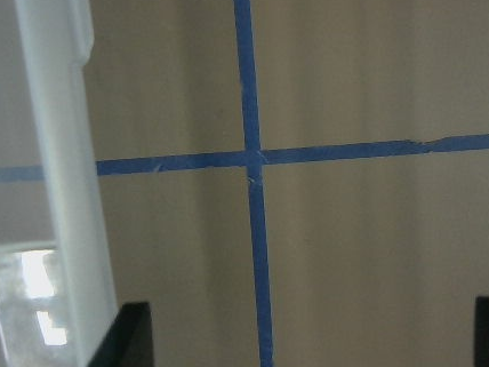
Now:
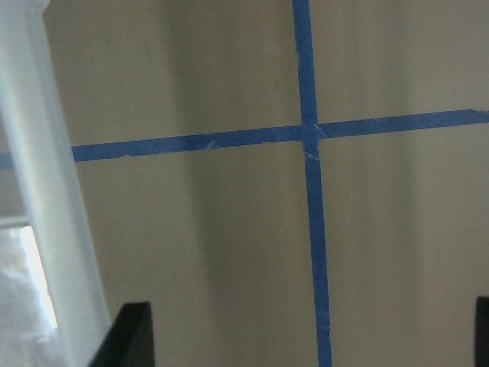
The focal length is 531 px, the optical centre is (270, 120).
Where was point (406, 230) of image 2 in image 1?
[347, 255]
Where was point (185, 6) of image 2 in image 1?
[134, 36]
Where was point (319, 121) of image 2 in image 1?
[262, 148]
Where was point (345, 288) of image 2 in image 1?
[288, 311]
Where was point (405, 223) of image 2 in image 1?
[346, 249]
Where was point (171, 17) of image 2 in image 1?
[121, 46]
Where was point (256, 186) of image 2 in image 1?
[201, 209]
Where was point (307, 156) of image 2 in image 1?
[251, 180]
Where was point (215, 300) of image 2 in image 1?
[161, 318]
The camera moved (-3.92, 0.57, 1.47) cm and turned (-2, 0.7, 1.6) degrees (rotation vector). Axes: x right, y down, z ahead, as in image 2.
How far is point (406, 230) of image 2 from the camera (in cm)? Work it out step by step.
Match in image 1: (347, 255)
Lens distortion: small
Corrected for the turn = (347, 255) rotated by (2, -0.7, -1.6) degrees = (343, 233)
Disparity in x = 343 − 406 = -63 px
Pixels from centre = 343 − 270 = 73 px
Depth = (focal length × move right − pixels from centre × move ahead) / disparity = (531 × (-3.92) − 73 × 1.47) / (-63) = (-2081.52 − 107.31) / (-63) = -2188.83 / (-63) = 34.7 cm
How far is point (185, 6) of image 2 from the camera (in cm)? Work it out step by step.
Match in image 1: (134, 36)
Lens distortion: small
Corrected for the turn = (134, 36) rotated by (2, -0.7, -1.6) degrees = (124, 21)
Disparity in x = 124 − 185 = -61 px
Pixels from centre = 124 − 270 = -146 px
Depth = (focal length × move right − pixels from centre × move ahead) / disparity = (531 × (-3.92) − (-146) × 1.47) / (-61) = (-2081.52 − (-214.62)) / (-61) = -1866.9 / (-61) = 30.6 cm
